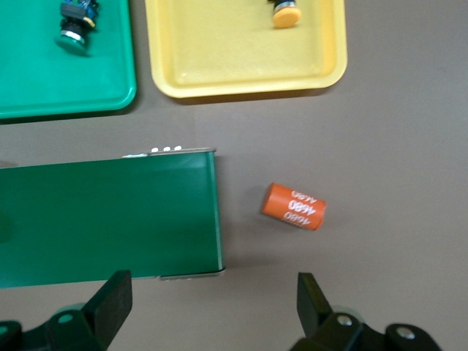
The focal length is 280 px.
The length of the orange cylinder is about 83 mm.
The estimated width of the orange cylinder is 44 mm.
